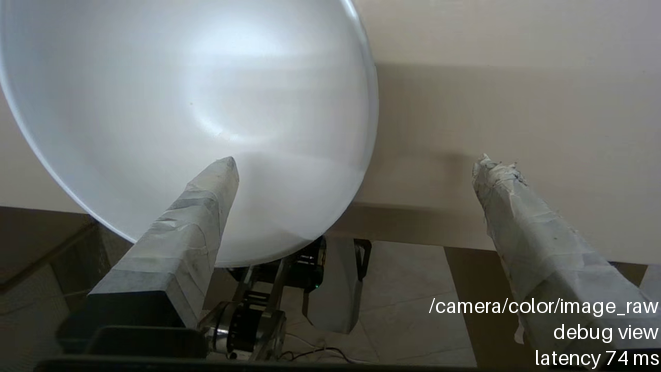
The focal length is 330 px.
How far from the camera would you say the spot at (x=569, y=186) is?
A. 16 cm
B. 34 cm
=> A
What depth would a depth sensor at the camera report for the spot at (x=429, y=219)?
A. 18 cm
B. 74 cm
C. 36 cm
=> A
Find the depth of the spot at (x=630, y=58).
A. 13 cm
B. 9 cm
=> A
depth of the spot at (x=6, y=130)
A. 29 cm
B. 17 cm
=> B
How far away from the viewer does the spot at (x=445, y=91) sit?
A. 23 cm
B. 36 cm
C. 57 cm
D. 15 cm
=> D
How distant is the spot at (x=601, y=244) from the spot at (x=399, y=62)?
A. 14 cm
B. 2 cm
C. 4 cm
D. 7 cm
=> A
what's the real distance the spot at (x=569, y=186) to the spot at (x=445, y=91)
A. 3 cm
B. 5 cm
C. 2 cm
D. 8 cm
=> D
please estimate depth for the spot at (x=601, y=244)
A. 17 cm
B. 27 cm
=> A
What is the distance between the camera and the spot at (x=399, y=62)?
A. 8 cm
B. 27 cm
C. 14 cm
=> C
